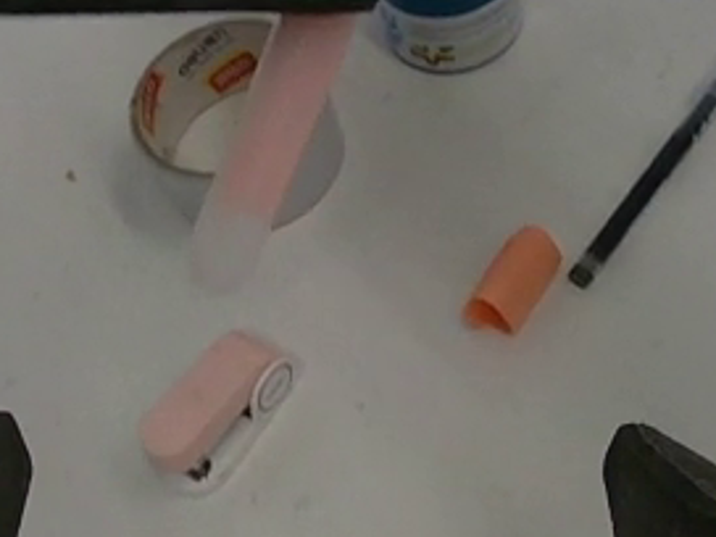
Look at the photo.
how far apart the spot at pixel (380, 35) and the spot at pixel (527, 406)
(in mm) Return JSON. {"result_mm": 199}
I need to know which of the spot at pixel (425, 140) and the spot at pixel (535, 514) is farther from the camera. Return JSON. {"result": "spot at pixel (425, 140)"}
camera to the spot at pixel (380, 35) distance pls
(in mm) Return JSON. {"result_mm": 496}
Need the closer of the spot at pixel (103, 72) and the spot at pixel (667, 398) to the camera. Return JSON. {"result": "spot at pixel (667, 398)"}
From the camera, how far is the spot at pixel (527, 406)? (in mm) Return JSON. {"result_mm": 395}
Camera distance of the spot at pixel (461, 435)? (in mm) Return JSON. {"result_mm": 394}
